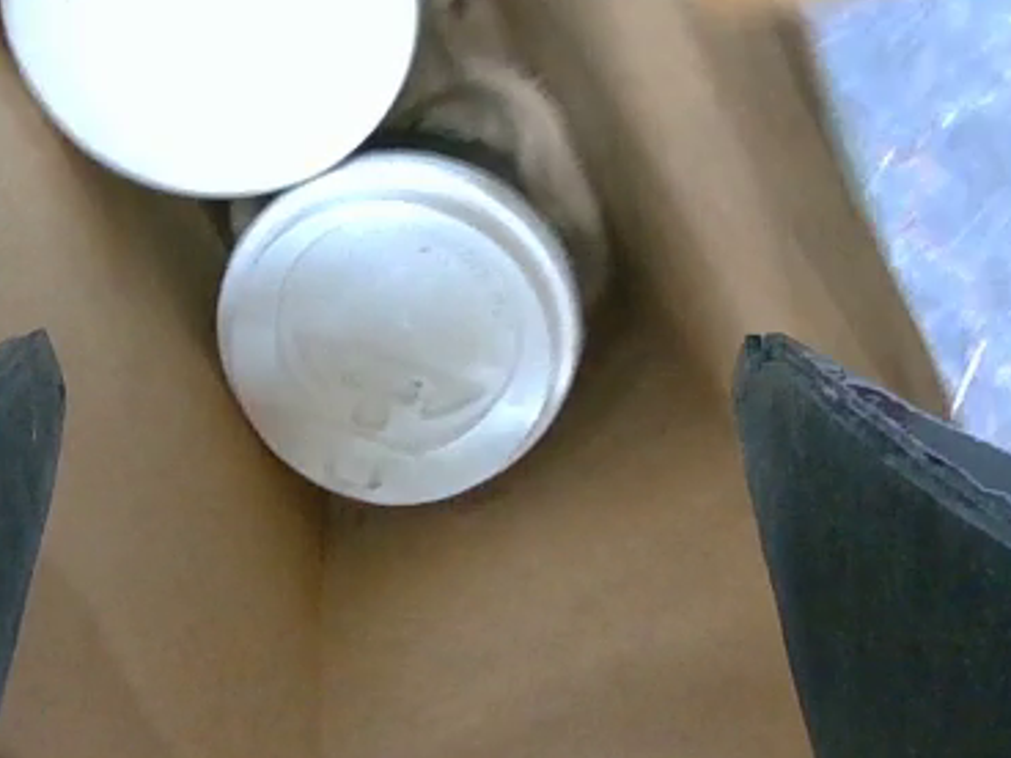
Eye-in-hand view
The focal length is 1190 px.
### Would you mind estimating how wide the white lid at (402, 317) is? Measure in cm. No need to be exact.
9cm

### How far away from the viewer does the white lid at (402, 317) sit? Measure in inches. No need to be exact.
11in

